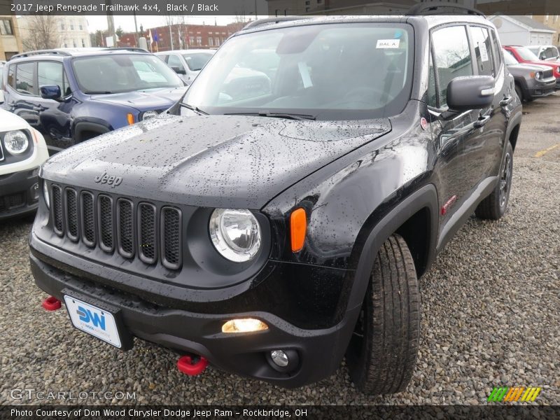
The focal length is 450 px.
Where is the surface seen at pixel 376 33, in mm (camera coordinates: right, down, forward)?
(577, -1047, 2678)

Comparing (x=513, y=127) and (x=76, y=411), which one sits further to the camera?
(x=513, y=127)

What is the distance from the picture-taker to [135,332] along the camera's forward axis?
1846 millimetres

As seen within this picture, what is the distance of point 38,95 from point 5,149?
8.75 feet

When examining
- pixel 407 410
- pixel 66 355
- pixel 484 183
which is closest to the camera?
pixel 407 410

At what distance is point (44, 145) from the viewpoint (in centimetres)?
445

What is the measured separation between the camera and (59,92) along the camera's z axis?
5777mm

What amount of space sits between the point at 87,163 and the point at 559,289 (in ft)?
10.1

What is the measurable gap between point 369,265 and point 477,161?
1818 millimetres

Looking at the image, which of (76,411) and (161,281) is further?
(76,411)

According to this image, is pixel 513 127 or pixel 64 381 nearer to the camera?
pixel 64 381

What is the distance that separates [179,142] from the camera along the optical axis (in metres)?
2.15

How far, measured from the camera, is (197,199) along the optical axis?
5.42 feet

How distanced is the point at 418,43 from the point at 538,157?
5867 millimetres

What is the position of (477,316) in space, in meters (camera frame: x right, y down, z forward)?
(1.23, 0.66, 2.80)

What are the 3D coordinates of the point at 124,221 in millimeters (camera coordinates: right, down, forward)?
(-639, 47, 1848)

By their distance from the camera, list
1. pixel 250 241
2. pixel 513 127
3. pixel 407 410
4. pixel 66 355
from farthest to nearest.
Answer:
pixel 513 127 > pixel 66 355 > pixel 407 410 > pixel 250 241

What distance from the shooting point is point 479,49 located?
345cm

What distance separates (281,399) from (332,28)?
86.4 inches

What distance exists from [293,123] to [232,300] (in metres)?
1.10

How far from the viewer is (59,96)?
5.81 meters

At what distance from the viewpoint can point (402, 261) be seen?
1.96 meters

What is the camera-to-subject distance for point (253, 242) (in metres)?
1.66
